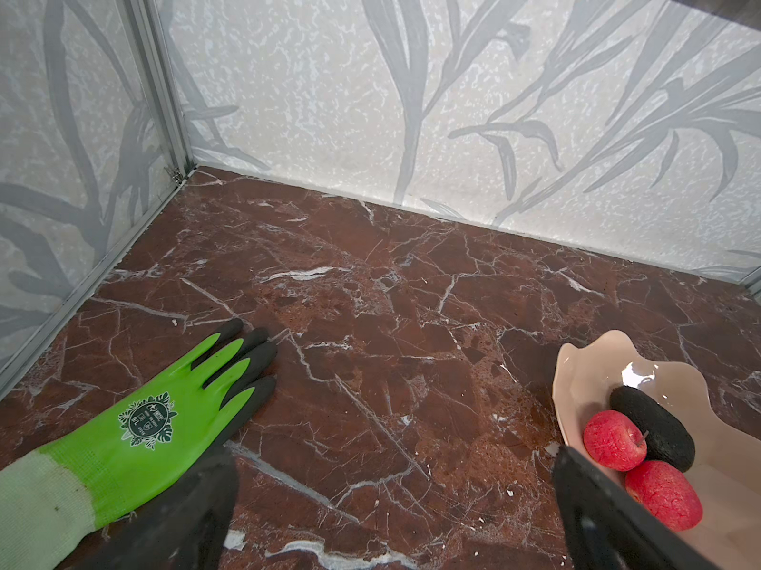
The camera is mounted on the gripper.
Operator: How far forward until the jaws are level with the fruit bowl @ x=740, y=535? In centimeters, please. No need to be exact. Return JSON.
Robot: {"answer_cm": 11}
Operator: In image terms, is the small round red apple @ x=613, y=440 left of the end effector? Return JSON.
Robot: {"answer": false}
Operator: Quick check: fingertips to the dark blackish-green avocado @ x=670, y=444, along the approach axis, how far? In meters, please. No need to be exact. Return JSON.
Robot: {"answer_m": 0.17}
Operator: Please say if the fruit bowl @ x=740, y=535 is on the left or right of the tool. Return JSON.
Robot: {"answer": "right"}
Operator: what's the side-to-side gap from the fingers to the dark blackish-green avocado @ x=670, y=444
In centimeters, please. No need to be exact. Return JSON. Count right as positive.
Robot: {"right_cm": 30}
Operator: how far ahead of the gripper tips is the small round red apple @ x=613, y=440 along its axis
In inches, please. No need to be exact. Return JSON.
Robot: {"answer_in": 7}
